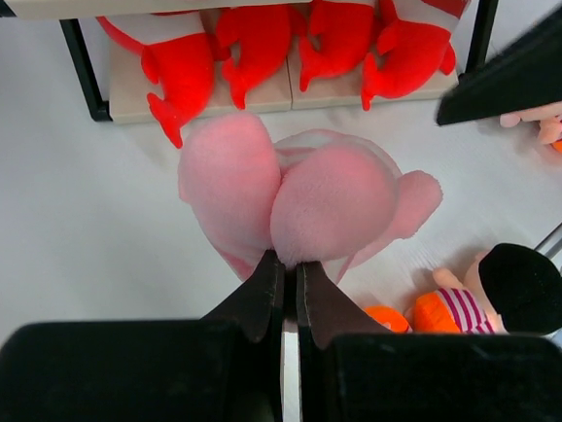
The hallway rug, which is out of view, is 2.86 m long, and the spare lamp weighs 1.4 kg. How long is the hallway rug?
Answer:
2.86 m
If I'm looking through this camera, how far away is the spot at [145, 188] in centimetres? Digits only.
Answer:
48.5
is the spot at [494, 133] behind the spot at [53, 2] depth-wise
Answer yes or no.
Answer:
Yes.
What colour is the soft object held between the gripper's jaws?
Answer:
It is pink.
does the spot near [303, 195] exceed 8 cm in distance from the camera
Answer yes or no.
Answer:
Yes.
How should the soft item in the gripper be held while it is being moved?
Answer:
Hold it firmly enough that it doesn't slip, but without squeezing harder than needed.
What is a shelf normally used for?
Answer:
A shelf is normally used for storing or displaying things.
